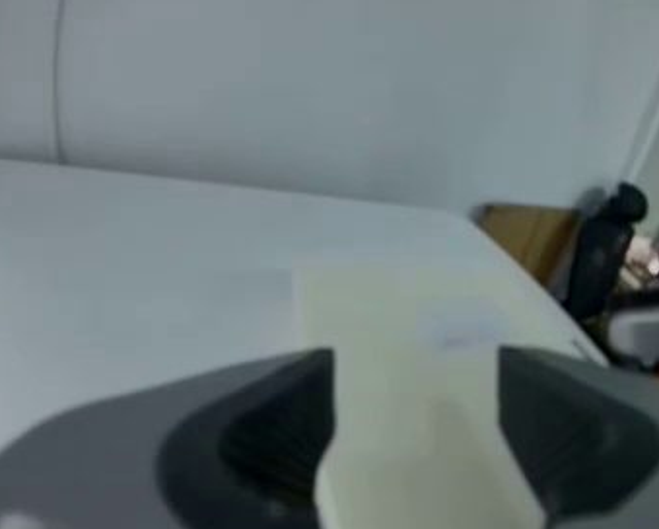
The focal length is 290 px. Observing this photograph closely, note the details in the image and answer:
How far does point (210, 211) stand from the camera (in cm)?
44.8

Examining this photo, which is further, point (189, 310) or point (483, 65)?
point (483, 65)

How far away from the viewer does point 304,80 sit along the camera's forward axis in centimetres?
48.9

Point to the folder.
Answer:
[422,485]

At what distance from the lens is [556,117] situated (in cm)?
61.4

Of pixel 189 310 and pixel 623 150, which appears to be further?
pixel 623 150

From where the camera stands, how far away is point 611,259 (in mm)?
904

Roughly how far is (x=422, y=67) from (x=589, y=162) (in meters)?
0.814

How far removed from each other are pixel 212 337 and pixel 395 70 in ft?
1.806

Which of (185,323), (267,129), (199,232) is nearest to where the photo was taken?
(185,323)

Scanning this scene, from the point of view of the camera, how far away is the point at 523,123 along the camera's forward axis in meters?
0.612

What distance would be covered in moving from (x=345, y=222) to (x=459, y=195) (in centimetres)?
42.1

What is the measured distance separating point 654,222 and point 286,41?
3038mm

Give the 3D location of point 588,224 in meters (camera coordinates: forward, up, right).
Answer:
(0.832, 0.116, 0.976)

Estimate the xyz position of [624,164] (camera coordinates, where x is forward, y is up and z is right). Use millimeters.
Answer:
(804, 396, 1271)

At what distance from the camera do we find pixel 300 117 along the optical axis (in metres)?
0.533

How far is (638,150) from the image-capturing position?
741 millimetres

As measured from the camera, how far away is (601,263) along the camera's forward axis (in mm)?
905
